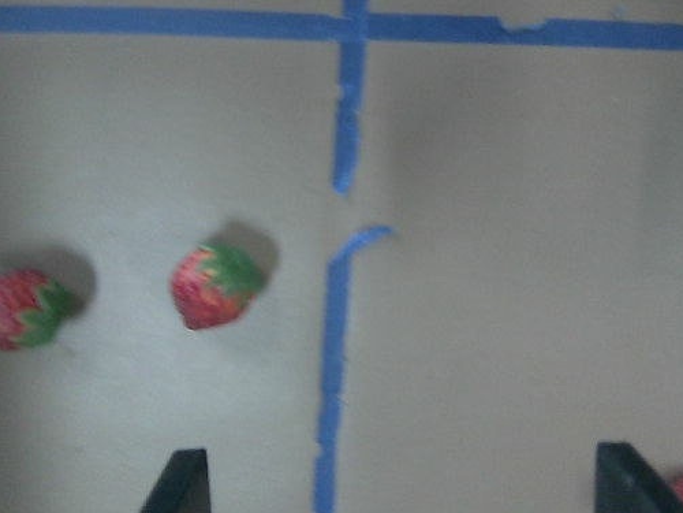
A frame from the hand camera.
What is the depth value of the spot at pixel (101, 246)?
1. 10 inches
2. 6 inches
1
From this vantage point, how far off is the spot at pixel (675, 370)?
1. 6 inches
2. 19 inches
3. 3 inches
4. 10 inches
4
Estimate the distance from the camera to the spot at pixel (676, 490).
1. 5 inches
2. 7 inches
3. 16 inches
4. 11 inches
4
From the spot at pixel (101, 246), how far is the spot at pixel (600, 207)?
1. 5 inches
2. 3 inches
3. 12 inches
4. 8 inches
4
